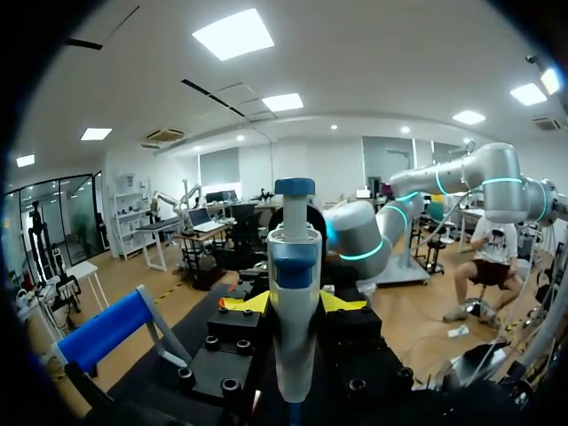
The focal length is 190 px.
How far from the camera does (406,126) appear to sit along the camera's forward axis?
3364 millimetres

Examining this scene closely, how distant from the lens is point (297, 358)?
10.1 centimetres

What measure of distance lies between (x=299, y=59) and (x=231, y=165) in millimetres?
4650

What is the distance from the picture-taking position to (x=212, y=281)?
232.3cm

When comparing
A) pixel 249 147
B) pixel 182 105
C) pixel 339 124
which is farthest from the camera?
pixel 249 147

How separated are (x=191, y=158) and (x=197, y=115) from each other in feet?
11.868

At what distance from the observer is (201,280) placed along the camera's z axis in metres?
2.309

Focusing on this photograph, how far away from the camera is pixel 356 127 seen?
12.924 feet

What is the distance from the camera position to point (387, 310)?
1553mm

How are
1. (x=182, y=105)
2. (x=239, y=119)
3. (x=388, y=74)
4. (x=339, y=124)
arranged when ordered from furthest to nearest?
(x=339, y=124)
(x=239, y=119)
(x=182, y=105)
(x=388, y=74)

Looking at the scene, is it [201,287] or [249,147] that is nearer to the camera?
[201,287]

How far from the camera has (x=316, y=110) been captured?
316.3 centimetres

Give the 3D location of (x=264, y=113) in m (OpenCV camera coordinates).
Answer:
(-0.544, -2.099, 3.168)

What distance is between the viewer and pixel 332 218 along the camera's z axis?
1.197ft

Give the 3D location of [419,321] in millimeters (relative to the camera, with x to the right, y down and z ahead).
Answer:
(1164, 921, 1272)

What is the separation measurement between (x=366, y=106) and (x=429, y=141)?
3.330 metres

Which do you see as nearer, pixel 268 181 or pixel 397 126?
pixel 397 126

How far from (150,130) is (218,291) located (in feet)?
12.177

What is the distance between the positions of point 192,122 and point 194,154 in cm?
301.9

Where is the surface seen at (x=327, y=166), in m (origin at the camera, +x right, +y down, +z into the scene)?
(0.943, -1.553, 5.042)

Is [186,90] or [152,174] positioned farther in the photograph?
[152,174]

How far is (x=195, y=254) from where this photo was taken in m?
1.954

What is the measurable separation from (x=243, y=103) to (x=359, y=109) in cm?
216.4
